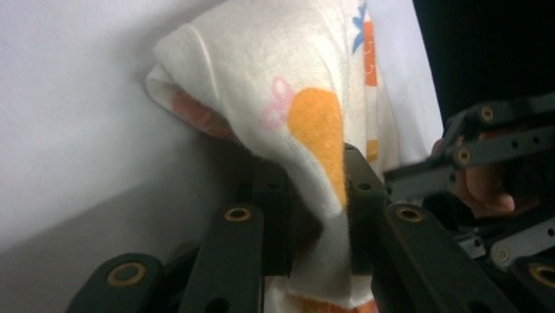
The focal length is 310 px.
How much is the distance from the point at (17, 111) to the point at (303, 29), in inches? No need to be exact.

3 inches.

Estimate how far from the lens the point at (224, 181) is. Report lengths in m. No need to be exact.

0.10 metres.

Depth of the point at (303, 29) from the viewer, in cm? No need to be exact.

8 centimetres.

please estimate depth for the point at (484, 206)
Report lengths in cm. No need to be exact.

17 centimetres.

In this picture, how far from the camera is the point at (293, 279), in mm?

87 millimetres.

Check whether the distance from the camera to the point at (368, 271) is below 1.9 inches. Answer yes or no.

No.

